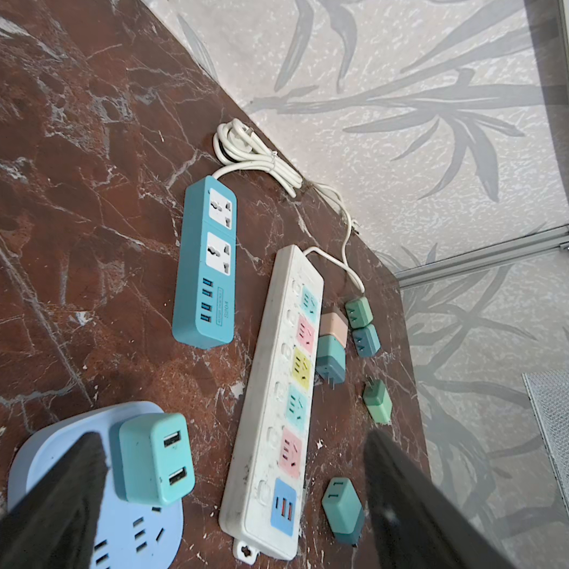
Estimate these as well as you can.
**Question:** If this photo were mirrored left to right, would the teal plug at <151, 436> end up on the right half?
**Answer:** Yes

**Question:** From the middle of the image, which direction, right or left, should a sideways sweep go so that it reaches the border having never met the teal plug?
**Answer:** Right

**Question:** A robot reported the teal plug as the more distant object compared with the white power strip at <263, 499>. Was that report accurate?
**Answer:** No

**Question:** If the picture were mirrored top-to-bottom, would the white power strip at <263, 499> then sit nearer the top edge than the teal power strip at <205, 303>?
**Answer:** Yes

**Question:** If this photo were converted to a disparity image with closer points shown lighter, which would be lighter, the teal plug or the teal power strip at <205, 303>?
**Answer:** The teal plug

